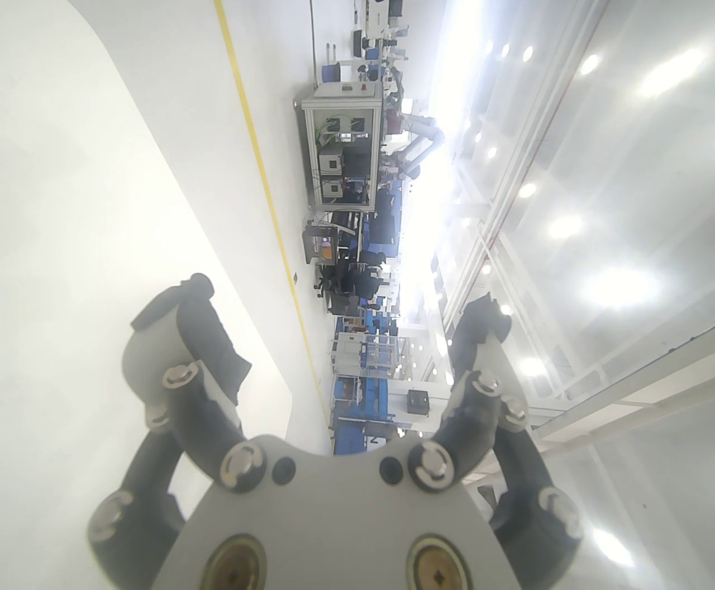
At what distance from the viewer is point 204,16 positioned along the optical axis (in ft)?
4.082

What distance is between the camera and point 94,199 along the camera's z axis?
0.231 metres

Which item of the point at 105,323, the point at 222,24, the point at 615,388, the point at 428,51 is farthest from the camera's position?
the point at 428,51

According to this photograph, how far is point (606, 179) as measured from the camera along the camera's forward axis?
362.8 centimetres

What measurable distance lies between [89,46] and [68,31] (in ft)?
0.050

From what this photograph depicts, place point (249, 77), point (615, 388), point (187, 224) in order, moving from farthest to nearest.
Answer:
point (615, 388)
point (249, 77)
point (187, 224)

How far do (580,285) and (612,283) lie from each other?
1.479ft

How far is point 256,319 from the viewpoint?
2.025 meters

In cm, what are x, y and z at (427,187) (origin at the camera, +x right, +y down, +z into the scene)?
(170.2, -214.5, 505.6)

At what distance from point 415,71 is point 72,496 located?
647.3 centimetres

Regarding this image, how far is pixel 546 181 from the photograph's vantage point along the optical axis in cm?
457.4

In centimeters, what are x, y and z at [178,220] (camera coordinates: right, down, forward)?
(-22.0, -9.6, 33.2)

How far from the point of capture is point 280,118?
2231mm

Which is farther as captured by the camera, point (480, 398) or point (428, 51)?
point (428, 51)

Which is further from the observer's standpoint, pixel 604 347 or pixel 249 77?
pixel 604 347

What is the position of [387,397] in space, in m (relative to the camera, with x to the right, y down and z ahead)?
(1.145, 2.746, 6.539)

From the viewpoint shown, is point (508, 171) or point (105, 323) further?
point (508, 171)

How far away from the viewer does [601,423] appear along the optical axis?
172.97 inches

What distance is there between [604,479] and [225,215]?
6.651 metres

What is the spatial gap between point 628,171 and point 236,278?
16.774 ft

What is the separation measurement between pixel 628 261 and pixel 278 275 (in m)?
4.699

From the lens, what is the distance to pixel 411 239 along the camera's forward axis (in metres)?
5.568

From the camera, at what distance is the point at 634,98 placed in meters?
3.285
